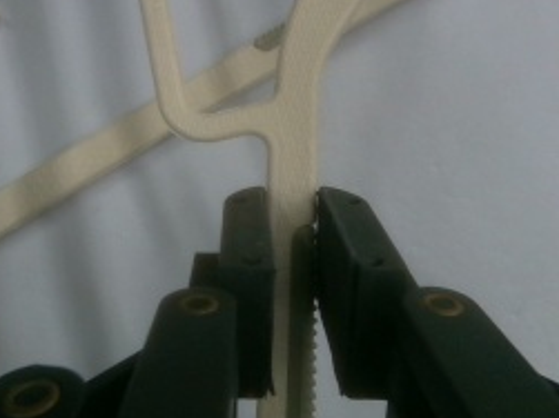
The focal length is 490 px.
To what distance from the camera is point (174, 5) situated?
15.7 centimetres

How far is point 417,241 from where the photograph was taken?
0.568 ft

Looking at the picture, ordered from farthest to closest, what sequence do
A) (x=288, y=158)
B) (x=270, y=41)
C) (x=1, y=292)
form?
(x=270, y=41)
(x=1, y=292)
(x=288, y=158)

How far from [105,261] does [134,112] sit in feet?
0.157

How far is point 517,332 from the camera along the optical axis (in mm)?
180

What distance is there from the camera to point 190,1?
0.158 m

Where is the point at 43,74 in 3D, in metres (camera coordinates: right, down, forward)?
(-0.074, -0.042, 0.146)

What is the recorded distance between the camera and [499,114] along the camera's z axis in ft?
0.600

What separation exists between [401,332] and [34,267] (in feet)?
0.386

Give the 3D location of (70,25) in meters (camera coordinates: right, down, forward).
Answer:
(-0.067, -0.059, 0.148)

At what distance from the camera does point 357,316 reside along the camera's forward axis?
0.074 m

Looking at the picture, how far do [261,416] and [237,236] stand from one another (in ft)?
0.113

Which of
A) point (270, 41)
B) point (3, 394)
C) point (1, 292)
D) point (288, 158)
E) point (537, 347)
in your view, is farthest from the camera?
point (537, 347)

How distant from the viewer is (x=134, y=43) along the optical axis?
153 millimetres

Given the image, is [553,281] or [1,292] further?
[553,281]

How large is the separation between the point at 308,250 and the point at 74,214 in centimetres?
8.7

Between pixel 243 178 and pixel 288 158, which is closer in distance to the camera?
pixel 288 158

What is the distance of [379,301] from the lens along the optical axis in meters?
0.073

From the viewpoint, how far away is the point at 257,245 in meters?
0.079

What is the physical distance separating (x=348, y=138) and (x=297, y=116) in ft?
0.242

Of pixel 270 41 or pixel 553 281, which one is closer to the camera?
pixel 270 41

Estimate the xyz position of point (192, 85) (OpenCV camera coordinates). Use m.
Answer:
(-0.028, -0.040, 0.154)

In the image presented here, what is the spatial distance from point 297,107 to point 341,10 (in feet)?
0.079
